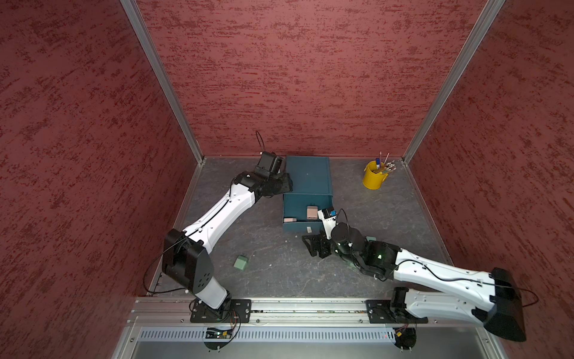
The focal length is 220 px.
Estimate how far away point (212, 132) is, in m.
1.138
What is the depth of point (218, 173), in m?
1.157
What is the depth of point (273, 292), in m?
0.796
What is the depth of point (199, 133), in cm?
115.1
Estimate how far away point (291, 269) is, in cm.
85.1
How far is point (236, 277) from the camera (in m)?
0.830
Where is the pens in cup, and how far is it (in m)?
(385, 166), 0.973 m
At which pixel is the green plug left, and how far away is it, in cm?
(241, 263), 84.2 cm
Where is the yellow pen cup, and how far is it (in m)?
(372, 180), 1.059 m
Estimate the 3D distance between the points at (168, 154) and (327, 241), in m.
0.791
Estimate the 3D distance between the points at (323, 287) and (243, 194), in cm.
51.2
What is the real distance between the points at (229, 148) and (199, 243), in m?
0.854
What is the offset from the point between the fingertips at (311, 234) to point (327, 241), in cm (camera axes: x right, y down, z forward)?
4.1, -0.2, -9.8
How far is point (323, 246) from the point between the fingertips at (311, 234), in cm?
10.6
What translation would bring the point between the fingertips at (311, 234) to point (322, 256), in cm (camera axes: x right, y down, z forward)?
2.4, 4.1, -10.3
